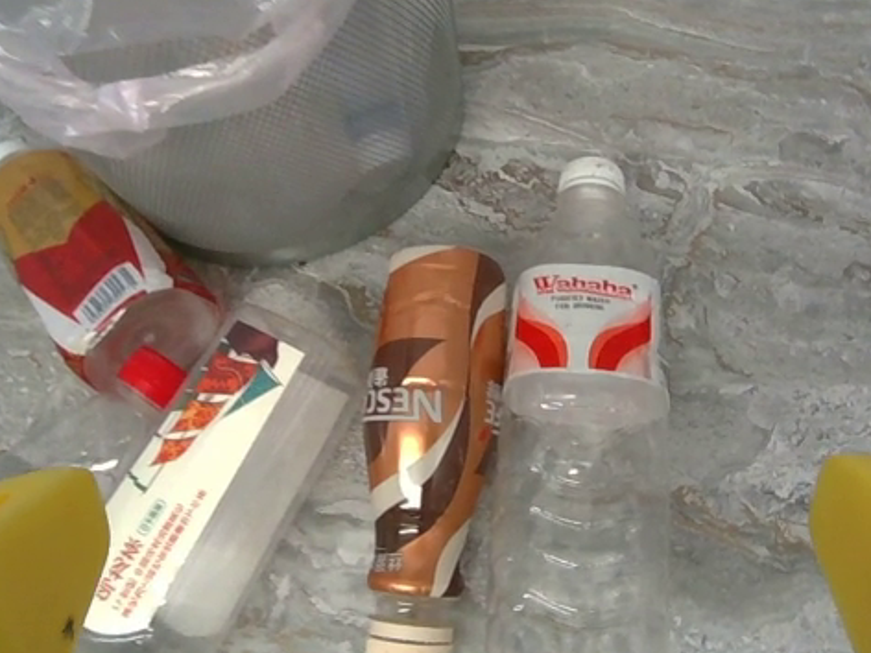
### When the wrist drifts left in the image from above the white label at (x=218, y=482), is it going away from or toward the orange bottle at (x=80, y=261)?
toward

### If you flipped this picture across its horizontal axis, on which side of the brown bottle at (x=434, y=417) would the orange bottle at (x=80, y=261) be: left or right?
left

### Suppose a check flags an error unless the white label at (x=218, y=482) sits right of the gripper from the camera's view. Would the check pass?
no

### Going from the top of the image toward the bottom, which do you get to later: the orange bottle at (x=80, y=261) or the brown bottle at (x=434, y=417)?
the brown bottle

